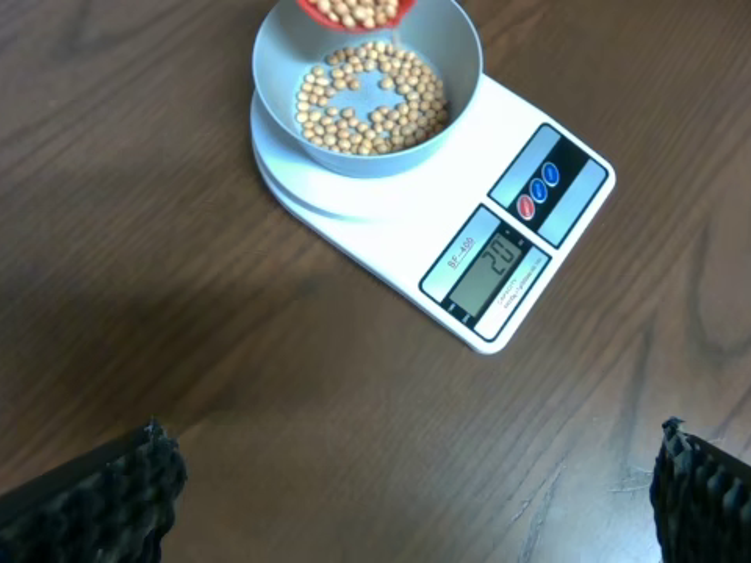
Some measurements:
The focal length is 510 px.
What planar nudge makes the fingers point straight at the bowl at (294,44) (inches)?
Left: 2.8 inches, then up: 2.6 inches

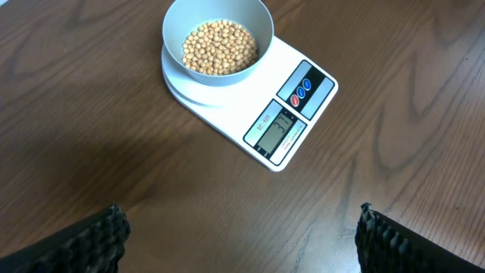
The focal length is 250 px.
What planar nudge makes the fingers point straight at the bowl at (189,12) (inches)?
Left: 2.5 inches, then up: 3.0 inches

